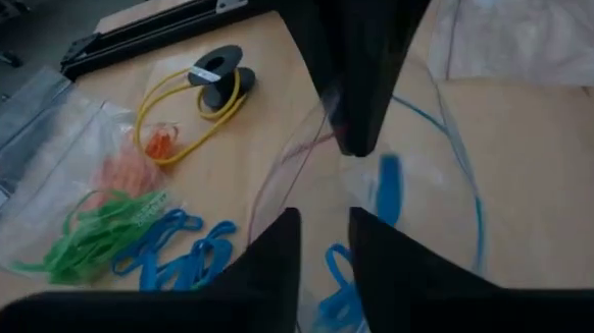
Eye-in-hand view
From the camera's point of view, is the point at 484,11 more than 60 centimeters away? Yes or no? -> no
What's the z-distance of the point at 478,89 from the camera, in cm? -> Somewhere near 28 centimeters.
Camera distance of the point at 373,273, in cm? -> That's 8 centimeters.
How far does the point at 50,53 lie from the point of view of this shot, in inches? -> That's 101 inches.
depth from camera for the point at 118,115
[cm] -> Somewhere near 38 centimeters.
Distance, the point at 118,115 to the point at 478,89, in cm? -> Best guess: 38 centimeters.
